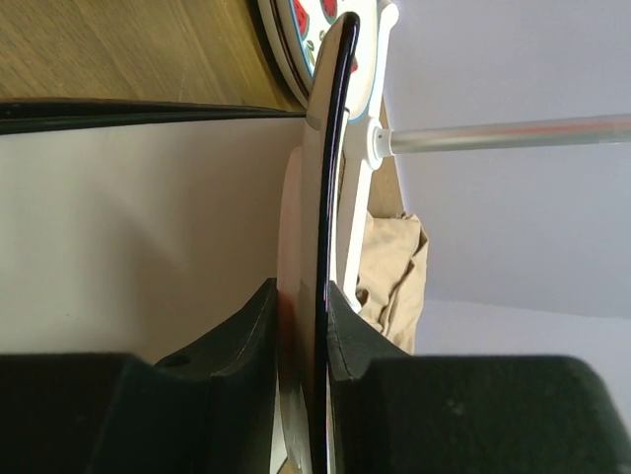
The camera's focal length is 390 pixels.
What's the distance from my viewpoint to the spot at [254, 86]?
25.0 centimeters
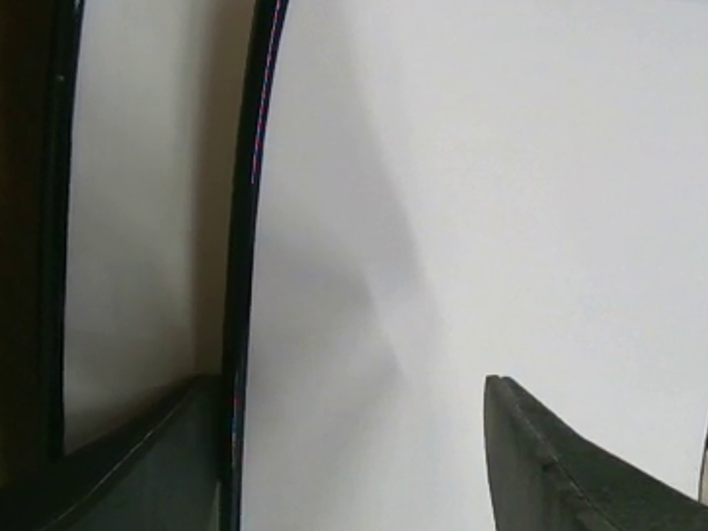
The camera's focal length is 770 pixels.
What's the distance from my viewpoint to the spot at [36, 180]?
14.4 centimeters
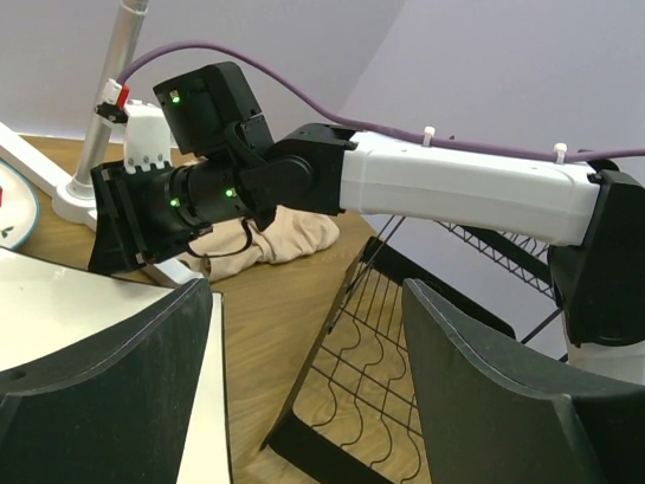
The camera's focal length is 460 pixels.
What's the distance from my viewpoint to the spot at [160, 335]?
10.6 centimeters
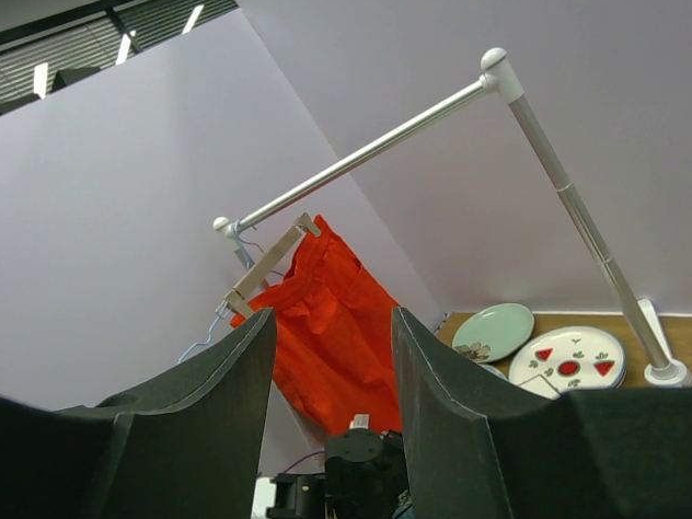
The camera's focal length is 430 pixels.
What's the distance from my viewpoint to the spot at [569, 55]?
62.3 centimeters
